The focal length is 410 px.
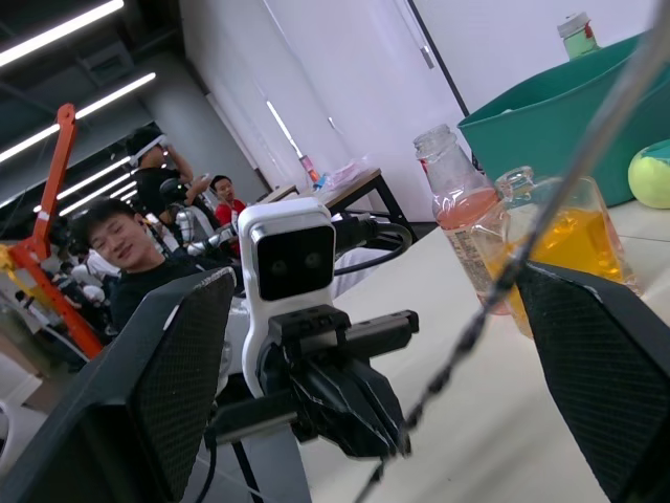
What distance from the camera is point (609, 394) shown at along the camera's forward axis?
69 millimetres

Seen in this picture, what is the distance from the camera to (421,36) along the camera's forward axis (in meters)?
1.370

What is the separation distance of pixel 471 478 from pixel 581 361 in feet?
0.795

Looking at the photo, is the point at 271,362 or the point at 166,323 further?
the point at 271,362

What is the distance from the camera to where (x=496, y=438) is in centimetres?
28.9

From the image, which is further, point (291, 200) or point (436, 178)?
point (436, 178)

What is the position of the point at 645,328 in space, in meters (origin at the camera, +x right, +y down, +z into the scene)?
(0.050, 0.013, 0.065)

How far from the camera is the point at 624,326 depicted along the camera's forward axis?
65 millimetres

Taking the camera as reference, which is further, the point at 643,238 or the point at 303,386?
the point at 643,238

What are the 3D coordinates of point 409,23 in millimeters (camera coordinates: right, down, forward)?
(254, -760, 1389)

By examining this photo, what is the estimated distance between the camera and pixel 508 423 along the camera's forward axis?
295 mm

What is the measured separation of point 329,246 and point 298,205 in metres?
0.027

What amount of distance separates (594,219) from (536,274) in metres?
0.278

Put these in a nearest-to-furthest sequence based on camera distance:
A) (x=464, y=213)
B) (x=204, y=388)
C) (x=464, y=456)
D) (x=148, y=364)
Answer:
(x=148, y=364) → (x=204, y=388) → (x=464, y=456) → (x=464, y=213)

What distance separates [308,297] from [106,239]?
1.007 metres

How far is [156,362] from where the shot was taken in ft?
0.203

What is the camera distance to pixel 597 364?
0.235ft

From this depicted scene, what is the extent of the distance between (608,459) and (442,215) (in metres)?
0.338

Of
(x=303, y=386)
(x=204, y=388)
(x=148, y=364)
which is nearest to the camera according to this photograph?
(x=148, y=364)

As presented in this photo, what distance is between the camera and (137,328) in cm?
6.6

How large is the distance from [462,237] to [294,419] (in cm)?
24.7

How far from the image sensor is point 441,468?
291 millimetres

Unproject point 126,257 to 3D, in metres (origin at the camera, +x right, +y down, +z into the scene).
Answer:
(-0.550, 0.028, 1.072)
